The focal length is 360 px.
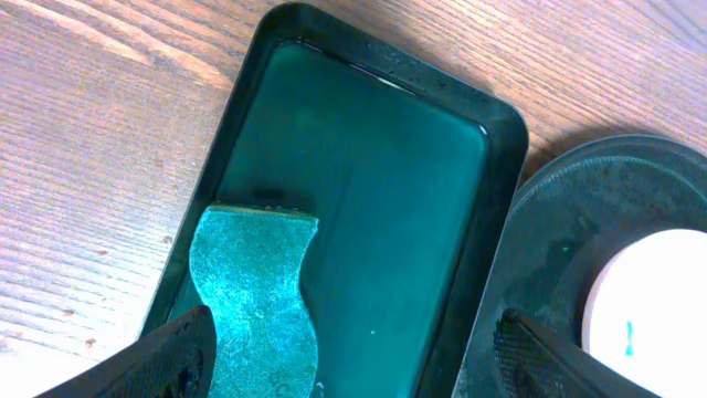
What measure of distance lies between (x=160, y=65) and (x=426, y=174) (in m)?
0.19

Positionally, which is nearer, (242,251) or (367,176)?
(242,251)

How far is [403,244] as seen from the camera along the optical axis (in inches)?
10.24

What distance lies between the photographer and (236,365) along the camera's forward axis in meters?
0.20

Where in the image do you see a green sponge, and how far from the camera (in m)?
[254,299], 0.206 m

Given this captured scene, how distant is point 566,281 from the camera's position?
293mm

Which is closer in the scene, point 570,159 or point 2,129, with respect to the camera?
point 2,129

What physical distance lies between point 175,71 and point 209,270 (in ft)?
0.42

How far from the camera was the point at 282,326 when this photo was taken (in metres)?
0.21

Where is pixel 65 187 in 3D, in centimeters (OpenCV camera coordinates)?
(-17.1, -0.7, 20.9)

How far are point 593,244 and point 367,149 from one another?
0.21 meters

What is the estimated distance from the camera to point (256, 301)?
0.679ft

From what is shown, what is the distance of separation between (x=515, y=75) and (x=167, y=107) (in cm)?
26.0

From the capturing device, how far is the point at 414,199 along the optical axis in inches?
10.35

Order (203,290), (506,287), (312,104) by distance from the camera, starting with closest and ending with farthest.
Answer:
1. (203,290)
2. (312,104)
3. (506,287)

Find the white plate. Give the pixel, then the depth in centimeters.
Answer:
(652, 299), 30.8 centimeters

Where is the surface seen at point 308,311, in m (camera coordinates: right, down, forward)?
(-0.032, 0.075, 0.242)

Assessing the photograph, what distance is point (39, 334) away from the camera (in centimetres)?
20.5

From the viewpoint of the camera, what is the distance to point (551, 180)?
0.942 ft
